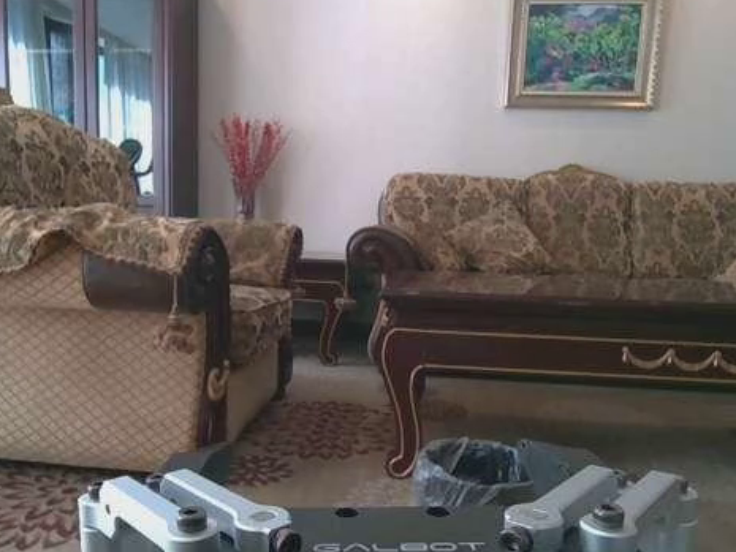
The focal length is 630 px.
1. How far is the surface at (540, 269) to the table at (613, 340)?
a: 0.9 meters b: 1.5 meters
b
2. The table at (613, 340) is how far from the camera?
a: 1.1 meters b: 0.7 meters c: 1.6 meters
c
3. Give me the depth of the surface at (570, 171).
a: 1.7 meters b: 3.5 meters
b
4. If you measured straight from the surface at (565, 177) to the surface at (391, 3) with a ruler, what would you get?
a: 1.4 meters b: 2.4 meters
a
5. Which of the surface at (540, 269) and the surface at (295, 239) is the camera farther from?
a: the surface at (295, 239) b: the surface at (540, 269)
b
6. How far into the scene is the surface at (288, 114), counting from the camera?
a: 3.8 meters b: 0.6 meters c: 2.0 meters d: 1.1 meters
a
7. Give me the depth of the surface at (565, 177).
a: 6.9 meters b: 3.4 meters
b
